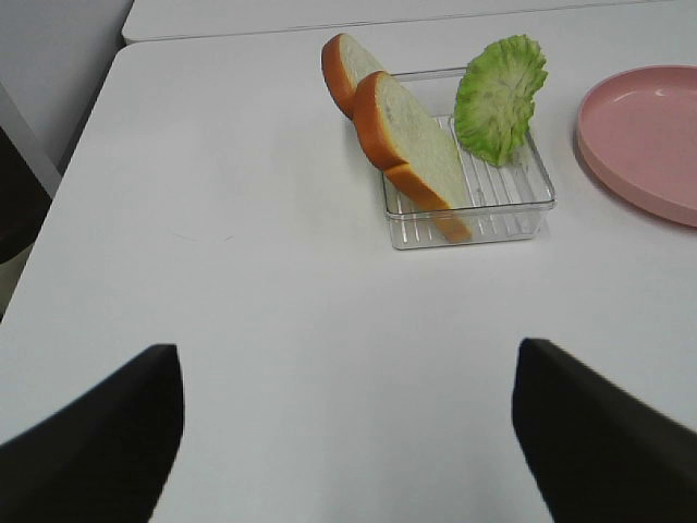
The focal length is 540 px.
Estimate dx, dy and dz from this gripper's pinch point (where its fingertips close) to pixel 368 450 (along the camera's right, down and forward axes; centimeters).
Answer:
(1.4, 10.5, 22.7)

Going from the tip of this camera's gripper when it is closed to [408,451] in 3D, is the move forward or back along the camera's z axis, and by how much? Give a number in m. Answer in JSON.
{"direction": "forward", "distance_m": 0.225}

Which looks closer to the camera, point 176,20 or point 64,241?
point 64,241

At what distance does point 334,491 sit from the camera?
0.33 m

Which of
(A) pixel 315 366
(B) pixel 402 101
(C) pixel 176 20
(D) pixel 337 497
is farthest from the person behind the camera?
(C) pixel 176 20

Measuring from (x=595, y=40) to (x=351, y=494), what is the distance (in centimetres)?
57.5

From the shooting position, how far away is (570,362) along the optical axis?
0.10 m

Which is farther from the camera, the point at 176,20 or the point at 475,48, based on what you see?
the point at 176,20

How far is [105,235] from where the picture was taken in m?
0.49

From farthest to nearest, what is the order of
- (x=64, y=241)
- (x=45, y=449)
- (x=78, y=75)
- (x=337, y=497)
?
1. (x=78, y=75)
2. (x=64, y=241)
3. (x=337, y=497)
4. (x=45, y=449)

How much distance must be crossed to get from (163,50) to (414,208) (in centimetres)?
41.8

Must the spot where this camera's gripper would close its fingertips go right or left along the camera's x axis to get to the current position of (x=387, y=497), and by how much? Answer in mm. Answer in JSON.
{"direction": "right", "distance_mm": 25}

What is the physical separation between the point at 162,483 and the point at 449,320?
31.9 cm

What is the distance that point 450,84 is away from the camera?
1.788ft

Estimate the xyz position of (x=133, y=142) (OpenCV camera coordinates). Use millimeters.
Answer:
(-225, -101, 570)

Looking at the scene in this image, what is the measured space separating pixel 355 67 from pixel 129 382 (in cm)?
39.1

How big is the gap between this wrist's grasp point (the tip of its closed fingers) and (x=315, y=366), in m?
0.28

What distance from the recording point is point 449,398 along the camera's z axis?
36.7 cm

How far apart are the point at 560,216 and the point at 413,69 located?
0.856 ft

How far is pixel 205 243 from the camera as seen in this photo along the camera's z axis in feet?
1.55

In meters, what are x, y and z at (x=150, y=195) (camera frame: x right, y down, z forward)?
(-0.188, -0.040, 0.517)

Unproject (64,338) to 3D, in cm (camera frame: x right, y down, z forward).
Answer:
(-21.8, 7.8, 41.9)

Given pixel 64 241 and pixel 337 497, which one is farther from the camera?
pixel 64 241

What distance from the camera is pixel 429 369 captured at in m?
0.38

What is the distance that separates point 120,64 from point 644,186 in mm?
599

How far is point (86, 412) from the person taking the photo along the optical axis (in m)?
0.09

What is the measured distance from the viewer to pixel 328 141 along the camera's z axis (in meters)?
0.55
